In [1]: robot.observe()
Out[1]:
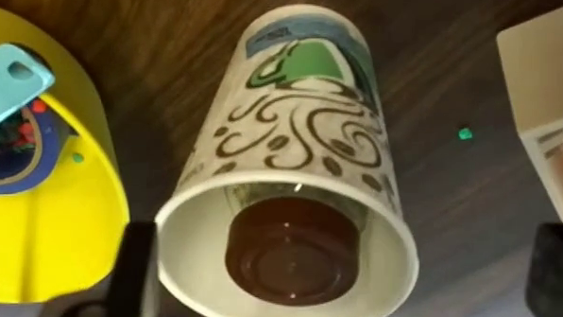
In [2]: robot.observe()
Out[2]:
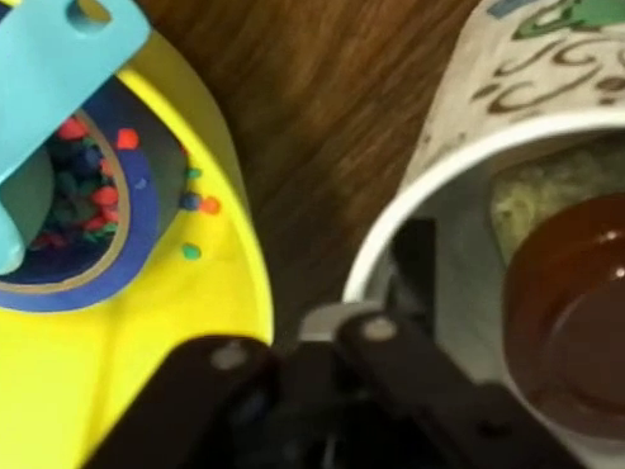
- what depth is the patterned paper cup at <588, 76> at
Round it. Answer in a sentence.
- From the viewpoint of this photo, the patterned paper cup at <588, 76> is 0.15 m away.
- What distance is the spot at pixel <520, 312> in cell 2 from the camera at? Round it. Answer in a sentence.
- The camera is separated from the spot at pixel <520, 312> in cell 2 by 0.15 m.
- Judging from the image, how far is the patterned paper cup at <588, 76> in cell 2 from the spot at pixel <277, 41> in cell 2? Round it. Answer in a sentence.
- Between the patterned paper cup at <588, 76> in cell 2 and the spot at pixel <277, 41> in cell 2, the distance is 0.13 m.
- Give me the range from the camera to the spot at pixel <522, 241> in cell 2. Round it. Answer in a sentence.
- In camera coordinates, the spot at pixel <522, 241> in cell 2 has a depth of 0.16 m.
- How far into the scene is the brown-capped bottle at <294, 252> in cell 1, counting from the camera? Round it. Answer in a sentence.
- The depth at the brown-capped bottle at <294, 252> in cell 1 is 0.22 m.
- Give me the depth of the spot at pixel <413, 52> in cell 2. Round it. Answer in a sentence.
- Looking through the camera, the spot at pixel <413, 52> in cell 2 is about 0.25 m away.
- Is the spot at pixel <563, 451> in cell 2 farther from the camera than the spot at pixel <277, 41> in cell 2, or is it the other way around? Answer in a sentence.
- Between the spot at pixel <563, 451> in cell 2 and the spot at pixel <277, 41> in cell 2, the greater distance from the camera belongs to the spot at pixel <277, 41> in cell 2.
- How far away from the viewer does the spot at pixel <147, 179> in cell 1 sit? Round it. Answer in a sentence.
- The z-distance from the camera to the spot at pixel <147, 179> in cell 1 is 0.38 m.
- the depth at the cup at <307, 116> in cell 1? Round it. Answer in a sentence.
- The cup at <307, 116> in cell 1 sits 0.23 m from the camera.
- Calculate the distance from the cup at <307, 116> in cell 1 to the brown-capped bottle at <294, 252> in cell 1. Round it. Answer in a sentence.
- Measured point to point, the cup at <307, 116> in cell 1 and the brown-capped bottle at <294, 252> in cell 1 are 0.04 m apart.
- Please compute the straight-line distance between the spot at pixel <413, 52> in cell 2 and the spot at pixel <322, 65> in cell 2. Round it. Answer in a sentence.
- The spot at pixel <322, 65> in cell 2 lies at a distance from the spot at pixel <413, 52> in cell 2 of about 0.03 m.
